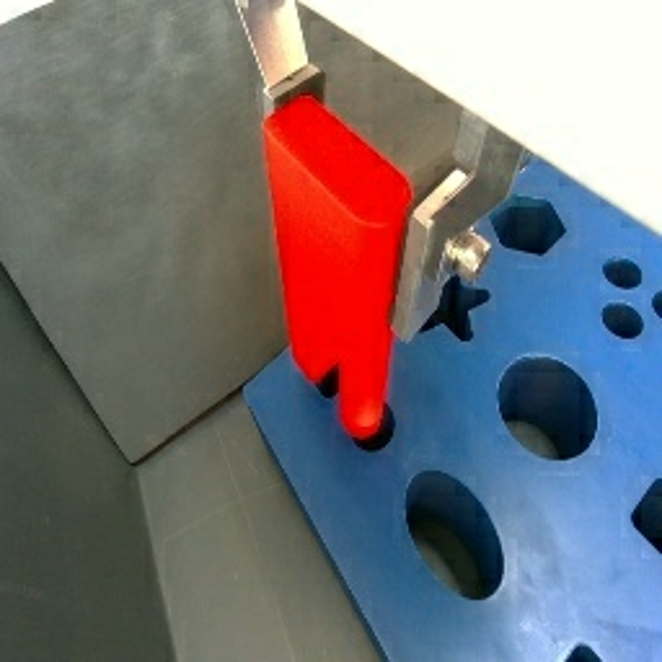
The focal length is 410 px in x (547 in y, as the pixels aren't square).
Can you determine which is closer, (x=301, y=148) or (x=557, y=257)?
(x=301, y=148)

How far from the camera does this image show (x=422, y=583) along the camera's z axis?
0.529ft

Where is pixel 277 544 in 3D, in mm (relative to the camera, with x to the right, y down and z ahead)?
(-25, 89, 226)

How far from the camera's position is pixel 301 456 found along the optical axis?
196 mm

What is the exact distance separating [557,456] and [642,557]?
2.87 inches

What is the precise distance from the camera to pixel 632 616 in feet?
0.48

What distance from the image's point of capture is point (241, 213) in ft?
0.88

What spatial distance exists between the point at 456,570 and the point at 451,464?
0.05 m

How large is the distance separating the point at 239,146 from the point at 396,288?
181 millimetres

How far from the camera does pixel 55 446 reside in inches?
8.33

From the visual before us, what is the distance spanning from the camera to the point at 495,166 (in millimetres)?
99

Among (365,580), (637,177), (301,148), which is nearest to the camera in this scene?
(637,177)

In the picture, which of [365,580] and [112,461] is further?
[112,461]

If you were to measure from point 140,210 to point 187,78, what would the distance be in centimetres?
7.0

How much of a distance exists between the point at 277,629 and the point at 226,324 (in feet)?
0.46

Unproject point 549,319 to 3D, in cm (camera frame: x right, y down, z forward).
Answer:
(11.9, -0.6, 21.2)

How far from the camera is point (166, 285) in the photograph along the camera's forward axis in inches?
10.20

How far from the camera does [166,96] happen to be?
0.25 metres

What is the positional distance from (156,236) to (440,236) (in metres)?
0.20

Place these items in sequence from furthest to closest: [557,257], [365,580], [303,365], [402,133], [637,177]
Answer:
1. [402,133]
2. [557,257]
3. [303,365]
4. [365,580]
5. [637,177]

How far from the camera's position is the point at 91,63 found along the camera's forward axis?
0.792ft

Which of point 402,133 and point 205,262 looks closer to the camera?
point 205,262

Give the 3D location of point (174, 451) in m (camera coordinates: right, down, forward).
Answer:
(-0.098, 0.058, 0.265)
